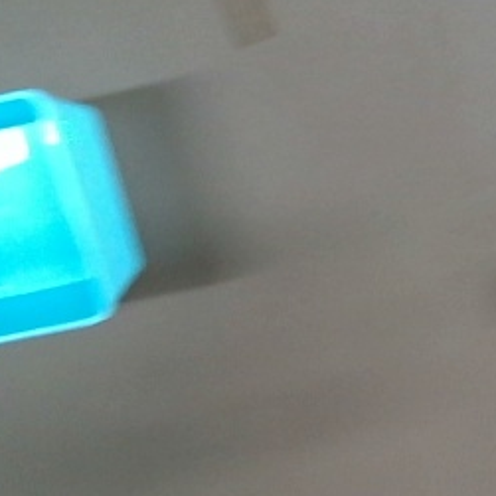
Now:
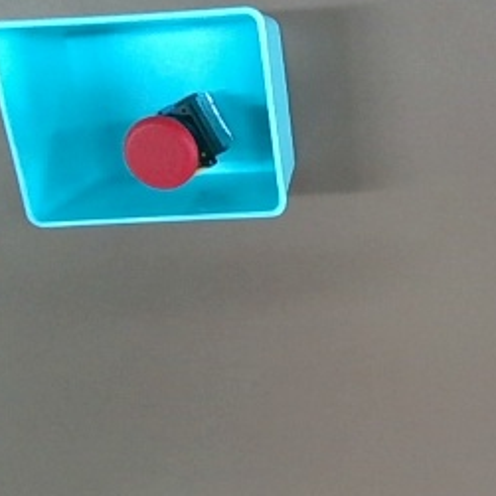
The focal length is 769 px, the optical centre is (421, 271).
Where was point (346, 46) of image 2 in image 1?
[173, 123]
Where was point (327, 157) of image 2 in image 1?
[173, 249]
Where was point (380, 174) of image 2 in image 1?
[236, 259]
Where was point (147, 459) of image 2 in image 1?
out of view
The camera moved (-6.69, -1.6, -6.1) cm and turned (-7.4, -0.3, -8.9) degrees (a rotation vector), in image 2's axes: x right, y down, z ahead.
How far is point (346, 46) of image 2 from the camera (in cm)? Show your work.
Match in image 1: (173, 123)
Lens distortion: small
Without the rotation = (173, 123) rotated by (7.4, 0.3, 8.9) degrees = (203, -21)
Shift in x = 203 − 346 = -143 px
Pixels from centre = 203 − 421 = -218 px
Depth = (focal length × move right − pixels from centre × move ahead) ÷ shift = (769 × (-6.69) − (-218) × (-6.1)) ÷ (-143) = (-5144.61 − 1329.8) ÷ (-143) = -6474.41 ÷ (-143) = 45.3 cm
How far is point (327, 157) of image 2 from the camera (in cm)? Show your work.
Match in image 1: (173, 249)
Lens distortion: small
Without the rotation = (173, 249) rotated by (7.4, 0.3, 8.9) degrees = (188, 111)
Shift in x = 188 − 327 = -139 px
Pixels from centre = 188 − 421 = -233 px
Depth = (focal length × move right − pixels from centre × move ahead) ÷ shift = (769 × (-6.69) − (-233) × (-6.1)) ÷ (-139) = (-5144.61 − 1421.3) ÷ (-139) = -6565.91 ÷ (-139) = 47.2 cm
